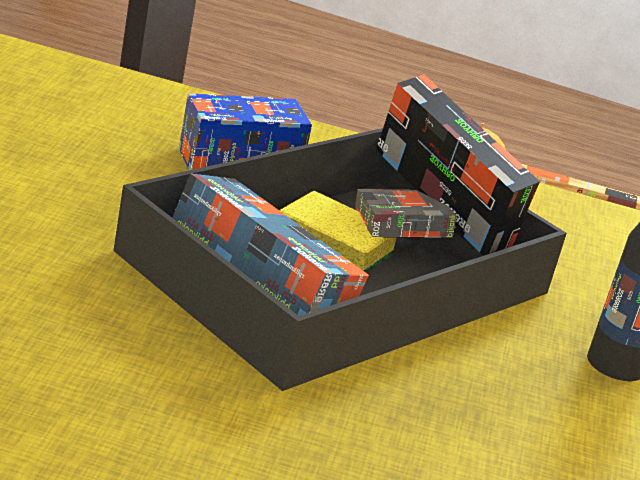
Distance of the spot at pixel column 446, row 234 from the lens in m? Format: JSON
=> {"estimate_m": 1.50}
Depth to the spot at pixel column 486, row 310, please. [m] Format: JSON
=> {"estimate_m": 1.45}
How much distance separates the camera from the box @ column 404, row 214 in m? Format: JSON
=> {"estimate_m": 1.48}
The spot at pixel column 477, row 400 closer than 0.78 m to the lens? Format: JSON
=> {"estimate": false}
